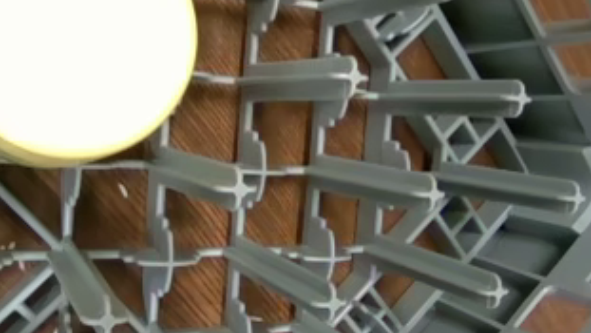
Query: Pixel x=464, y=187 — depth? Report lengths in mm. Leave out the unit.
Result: 298
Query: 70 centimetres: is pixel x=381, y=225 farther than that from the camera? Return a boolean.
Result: false
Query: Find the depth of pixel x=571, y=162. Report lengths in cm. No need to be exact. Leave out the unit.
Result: 32
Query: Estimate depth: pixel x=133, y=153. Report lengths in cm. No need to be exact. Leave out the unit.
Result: 25
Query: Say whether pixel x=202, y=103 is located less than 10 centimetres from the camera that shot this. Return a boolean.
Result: false
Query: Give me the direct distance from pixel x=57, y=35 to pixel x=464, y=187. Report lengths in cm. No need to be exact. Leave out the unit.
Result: 22
